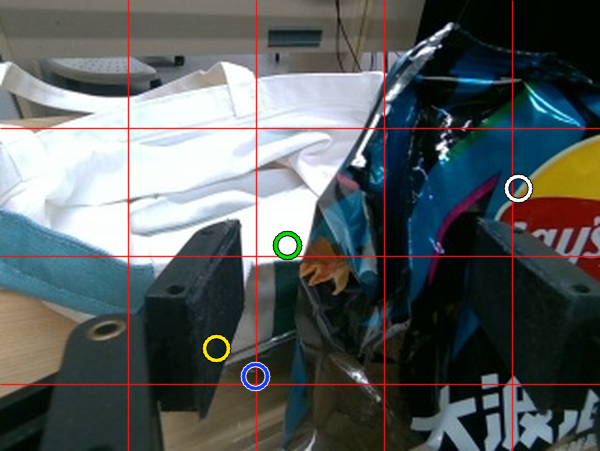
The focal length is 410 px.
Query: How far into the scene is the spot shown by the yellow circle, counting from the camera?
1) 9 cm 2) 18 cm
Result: 1) 9 cm
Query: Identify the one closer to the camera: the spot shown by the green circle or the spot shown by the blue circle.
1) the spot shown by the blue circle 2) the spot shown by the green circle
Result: 1) the spot shown by the blue circle
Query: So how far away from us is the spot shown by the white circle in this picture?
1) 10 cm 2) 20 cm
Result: 1) 10 cm
